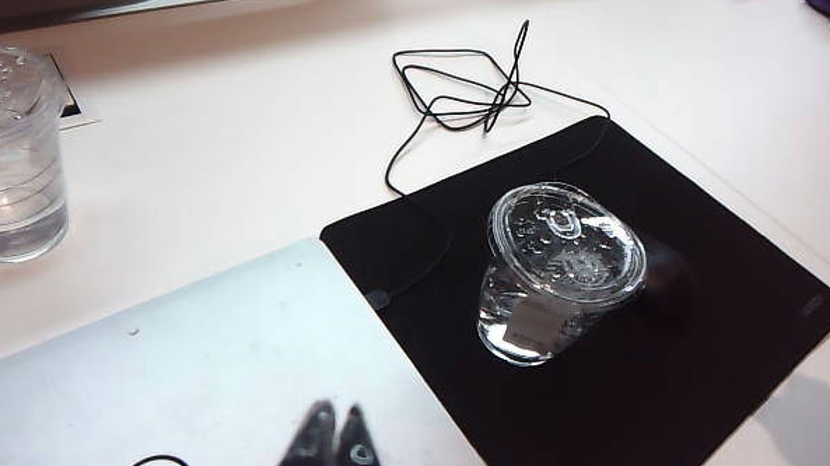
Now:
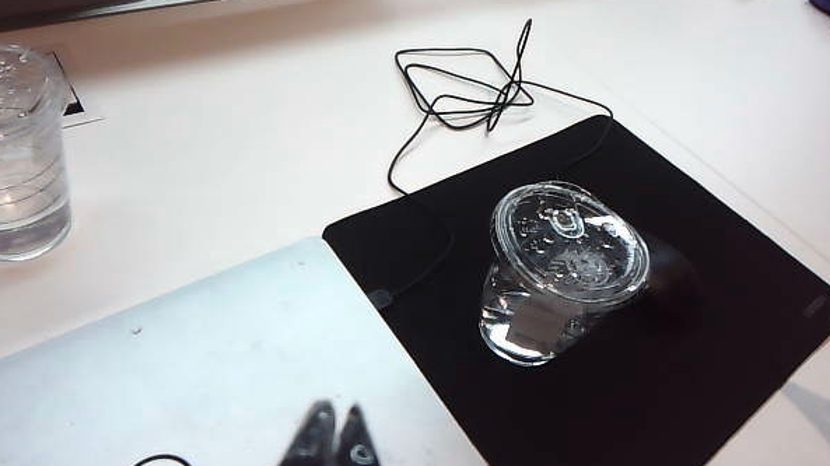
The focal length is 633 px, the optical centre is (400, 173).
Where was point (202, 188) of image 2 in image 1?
[200, 189]
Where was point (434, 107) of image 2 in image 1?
[432, 108]
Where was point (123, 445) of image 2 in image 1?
[121, 446]
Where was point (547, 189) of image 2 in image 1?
[545, 190]
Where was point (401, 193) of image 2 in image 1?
[398, 194]
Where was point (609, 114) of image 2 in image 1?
[607, 114]
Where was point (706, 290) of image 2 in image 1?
[703, 290]
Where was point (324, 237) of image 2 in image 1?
[321, 238]
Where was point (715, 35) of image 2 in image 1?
[713, 36]
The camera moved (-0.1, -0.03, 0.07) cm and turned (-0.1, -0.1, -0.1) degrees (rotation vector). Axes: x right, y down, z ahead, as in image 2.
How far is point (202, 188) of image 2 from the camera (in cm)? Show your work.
Match in image 1: (200, 189)
Lens distortion: small
Without the rotation = (200, 189) rotated by (0.1, 0.1, 0.1) degrees = (201, 188)
Shift in x = 201 - 202 = -1 px, too small to triangulate
Estimated depth ~ 51.2 cm
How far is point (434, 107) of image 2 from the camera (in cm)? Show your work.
Match in image 1: (432, 108)
Lens distortion: small
Without the rotation = (432, 108) rotated by (0.1, 0.1, 0.1) degrees = (433, 107)
Shift in x = 433 - 434 = -1 px, too small to triangulate
Estimated depth ~ 64.7 cm
